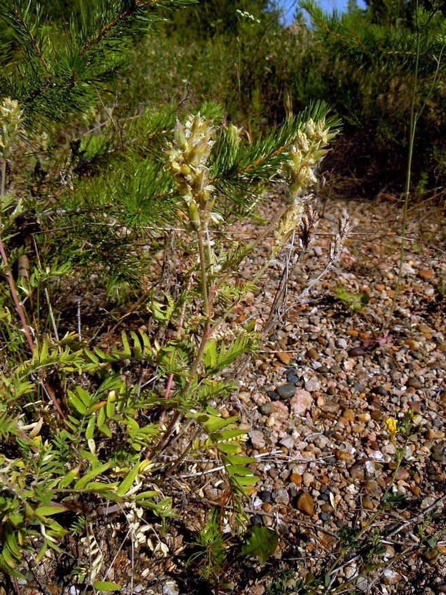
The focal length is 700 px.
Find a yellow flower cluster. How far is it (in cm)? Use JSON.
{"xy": [193, 165], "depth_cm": 45.1}
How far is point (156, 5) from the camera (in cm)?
64.7
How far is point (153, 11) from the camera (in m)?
0.663
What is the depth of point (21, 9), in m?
0.634
